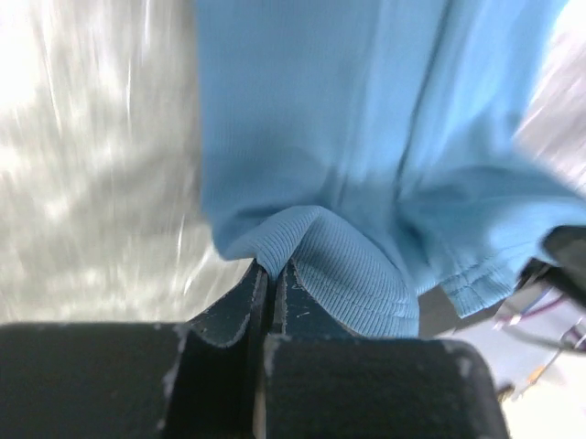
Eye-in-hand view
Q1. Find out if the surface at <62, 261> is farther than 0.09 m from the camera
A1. Yes

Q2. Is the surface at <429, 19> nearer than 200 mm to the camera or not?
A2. Yes

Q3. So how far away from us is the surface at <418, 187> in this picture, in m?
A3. 0.214 m

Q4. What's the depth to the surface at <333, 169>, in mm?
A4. 184 mm

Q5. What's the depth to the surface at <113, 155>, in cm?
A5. 13.8 cm

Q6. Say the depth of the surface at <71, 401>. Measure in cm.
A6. 3.0 cm

